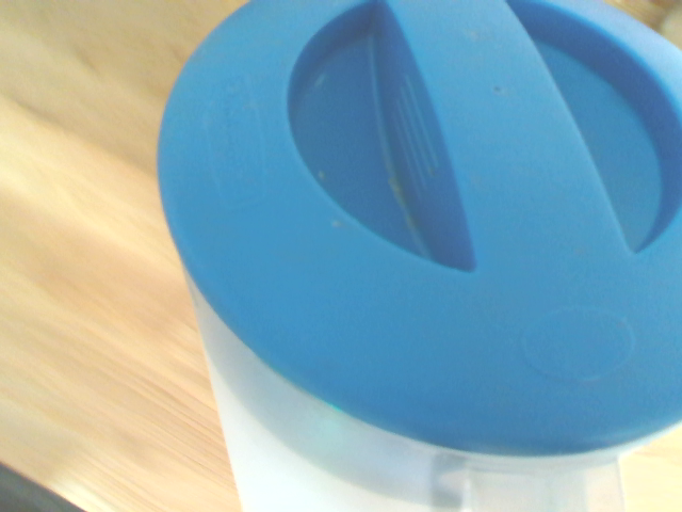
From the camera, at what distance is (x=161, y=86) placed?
0.44m

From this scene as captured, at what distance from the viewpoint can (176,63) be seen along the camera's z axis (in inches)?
17.51

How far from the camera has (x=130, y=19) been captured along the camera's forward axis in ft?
1.48
